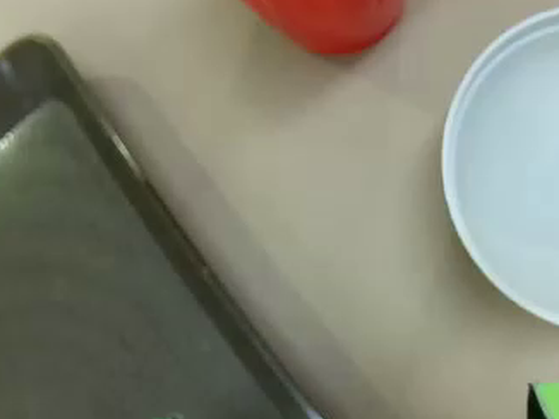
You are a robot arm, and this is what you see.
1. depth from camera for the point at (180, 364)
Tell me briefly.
Roughly 23.9cm.
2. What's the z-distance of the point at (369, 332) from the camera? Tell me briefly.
The depth is 23.3cm.
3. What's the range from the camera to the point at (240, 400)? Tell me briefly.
23.3cm or so.
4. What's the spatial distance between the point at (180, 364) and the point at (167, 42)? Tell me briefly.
Looks like 13.7cm.
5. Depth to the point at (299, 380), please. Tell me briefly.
23.5cm.
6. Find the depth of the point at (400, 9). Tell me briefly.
24.2cm, roughly.
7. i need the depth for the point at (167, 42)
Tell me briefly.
Looks like 26.4cm.
